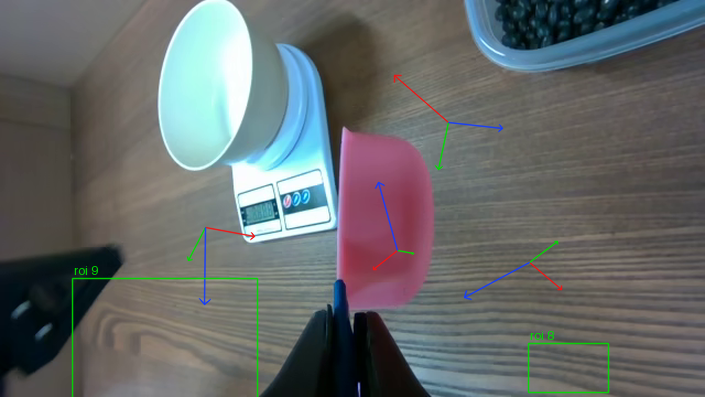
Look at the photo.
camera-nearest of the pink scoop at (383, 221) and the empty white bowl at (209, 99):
the pink scoop
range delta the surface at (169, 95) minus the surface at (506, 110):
131 mm
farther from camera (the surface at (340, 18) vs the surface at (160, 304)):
the surface at (160, 304)
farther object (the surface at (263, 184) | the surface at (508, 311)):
the surface at (263, 184)
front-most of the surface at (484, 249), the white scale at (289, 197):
the surface at (484, 249)
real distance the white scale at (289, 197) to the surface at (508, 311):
239 mm
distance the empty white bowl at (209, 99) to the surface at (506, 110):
329 mm
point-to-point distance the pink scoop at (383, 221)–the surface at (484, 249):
199 mm
